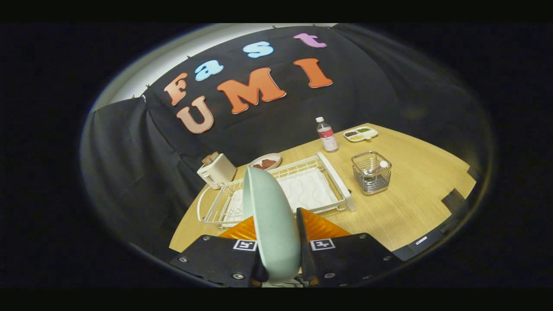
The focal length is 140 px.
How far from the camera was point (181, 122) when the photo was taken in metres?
0.785

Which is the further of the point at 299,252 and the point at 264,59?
the point at 264,59

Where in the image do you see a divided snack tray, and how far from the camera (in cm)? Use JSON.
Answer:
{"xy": [360, 133], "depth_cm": 59.5}

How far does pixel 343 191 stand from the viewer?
257mm

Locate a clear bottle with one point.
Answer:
(327, 135)

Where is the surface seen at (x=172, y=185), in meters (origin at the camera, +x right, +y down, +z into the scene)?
(-0.809, 0.210, 0.824)

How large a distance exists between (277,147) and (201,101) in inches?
23.72

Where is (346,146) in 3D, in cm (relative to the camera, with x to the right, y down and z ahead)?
(29.9, -7.7, 58.5)

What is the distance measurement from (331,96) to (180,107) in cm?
97.8

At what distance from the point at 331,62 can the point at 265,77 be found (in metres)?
0.403

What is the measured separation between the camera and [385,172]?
26.3cm

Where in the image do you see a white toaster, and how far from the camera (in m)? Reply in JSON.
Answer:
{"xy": [216, 169], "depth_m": 0.625}

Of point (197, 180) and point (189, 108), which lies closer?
point (189, 108)

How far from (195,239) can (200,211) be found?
0.586 feet

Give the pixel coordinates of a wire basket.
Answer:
(371, 173)

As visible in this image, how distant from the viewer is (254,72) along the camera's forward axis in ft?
2.075

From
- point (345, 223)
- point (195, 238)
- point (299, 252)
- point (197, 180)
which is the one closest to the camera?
point (299, 252)

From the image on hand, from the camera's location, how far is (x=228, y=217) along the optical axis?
0.417 meters

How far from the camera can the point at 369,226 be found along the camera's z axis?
0.224 meters

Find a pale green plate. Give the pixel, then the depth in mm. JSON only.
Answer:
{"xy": [268, 215], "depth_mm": 95}

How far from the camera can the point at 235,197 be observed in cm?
51.8

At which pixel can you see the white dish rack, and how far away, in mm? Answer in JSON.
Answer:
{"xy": [332, 174], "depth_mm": 289}

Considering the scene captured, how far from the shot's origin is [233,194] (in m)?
0.545
